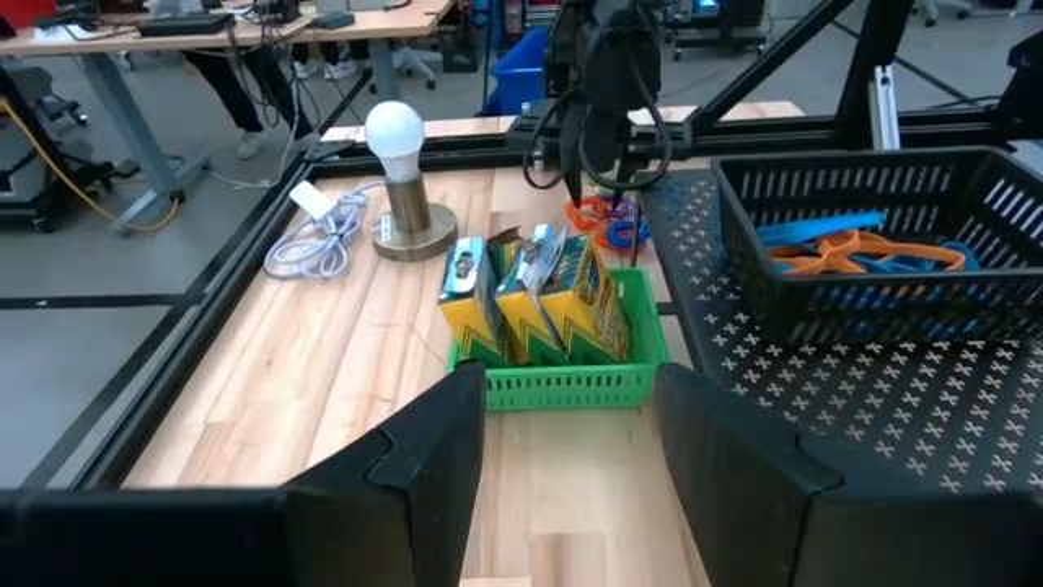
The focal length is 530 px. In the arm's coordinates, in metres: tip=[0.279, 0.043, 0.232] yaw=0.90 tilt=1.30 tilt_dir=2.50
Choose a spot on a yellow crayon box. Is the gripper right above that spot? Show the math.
Yellow crayon box: pixel (580, 295)
Spot straight below the gripper: below the picture
Error right in the picture ≈ 0.011 m
Error up in the picture ≈ 0.222 m
Picture right, in the arm's axes = (cos(yaw), sin(yaw)) = (cos(0.90), sin(0.90)) = (0.622, 0.783)
Picture up, in the arm's axes = (-sin(yaw), cos(yaw)) = (-0.783, 0.622)
Move = error right * picture right + error up * picture up = 0.011 * (0.622, 0.783) + 0.222 * (-0.783, 0.622) = (-0.167, 0.147) m
New position = tip + move = (0.279, 0.043) + (-0.167, 0.147) = (0.112, 0.190) m
Distance to move = sqrt((-0.167)^2 + 0.147^2) = 0.222 m
Lined up (within 0.02 m)? 0.222 >= 0.02, so no
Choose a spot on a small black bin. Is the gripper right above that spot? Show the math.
Small black bin: pixel (954, 194)
Spot straight below the gripper: below the picture
Error right in the picture ≈ 0.224 m
Error up in the picture ≈ 0.197 m
Picture right, in the arm's axes = (cos(yaw), sin(yaw)) = (cos(0.90), sin(0.90)) = (0.622, 0.783)
Picture up, in the arm's axes = (-sin(yaw), cos(yaw)) = (-0.783, 0.622)
Move = error right * picture right + error up * picture up = 0.224 * (0.622, 0.783) + 0.197 * (-0.783, 0.622) = (-0.015, 0.298) m
New position = tip + move = (0.279, 0.043) + (-0.015, 0.298) = (0.264, 0.341) m
Distance to move = sqrt((-0.015)^2 + 0.298^2) = 0.298 m
Lined up (within 0.02 m)? 0.298 >= 0.02, so no
